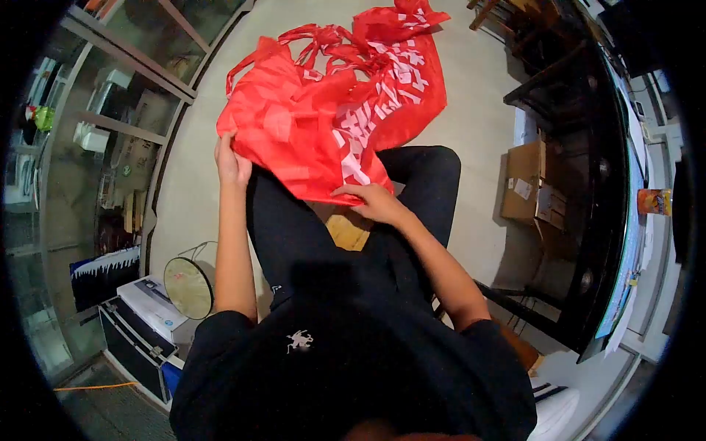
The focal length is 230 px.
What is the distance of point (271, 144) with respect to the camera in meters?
0.389

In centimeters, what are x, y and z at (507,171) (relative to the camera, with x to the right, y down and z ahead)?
(88.6, -22.4, 100.5)

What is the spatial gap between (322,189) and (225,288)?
0.284 metres

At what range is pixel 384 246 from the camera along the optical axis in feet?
1.570

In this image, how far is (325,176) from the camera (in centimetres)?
46.4

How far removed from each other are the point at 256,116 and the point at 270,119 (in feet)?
0.099

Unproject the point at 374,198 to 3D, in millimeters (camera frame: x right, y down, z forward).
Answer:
(55, -28, 457)

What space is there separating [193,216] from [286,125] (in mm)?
781

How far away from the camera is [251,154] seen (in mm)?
401

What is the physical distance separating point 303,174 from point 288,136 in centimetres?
8.3

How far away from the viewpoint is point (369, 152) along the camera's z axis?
1.701 feet

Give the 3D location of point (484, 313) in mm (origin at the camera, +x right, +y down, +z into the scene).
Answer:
(220, 163, 288)

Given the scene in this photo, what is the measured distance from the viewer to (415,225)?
1.404ft

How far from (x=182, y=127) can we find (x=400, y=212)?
119.4cm

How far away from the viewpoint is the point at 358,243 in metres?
0.582

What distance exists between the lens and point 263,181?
1.624 feet

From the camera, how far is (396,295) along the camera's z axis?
1.446 feet

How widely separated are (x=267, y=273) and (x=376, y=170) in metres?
0.345
